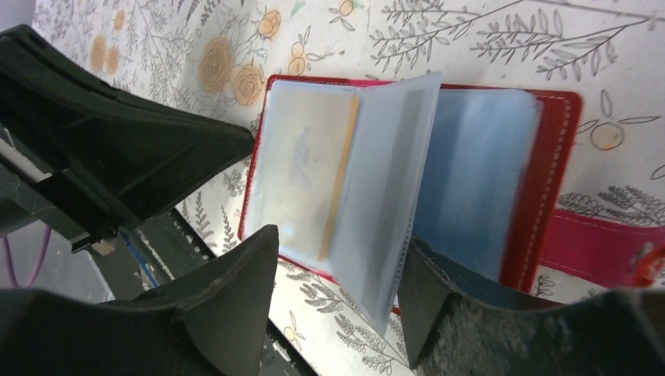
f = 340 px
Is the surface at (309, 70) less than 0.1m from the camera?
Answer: no
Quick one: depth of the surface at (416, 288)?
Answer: Maybe 102mm.
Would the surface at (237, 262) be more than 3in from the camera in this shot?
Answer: yes
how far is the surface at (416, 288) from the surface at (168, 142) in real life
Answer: About 152mm apart.
